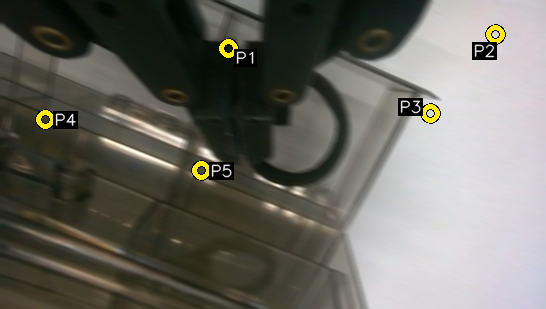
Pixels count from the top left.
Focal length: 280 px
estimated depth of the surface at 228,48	0.080 metres
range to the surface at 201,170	0.181 metres
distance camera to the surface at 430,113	0.160 metres
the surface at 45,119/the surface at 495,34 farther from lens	the surface at 45,119
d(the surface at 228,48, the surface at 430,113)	0.130 metres
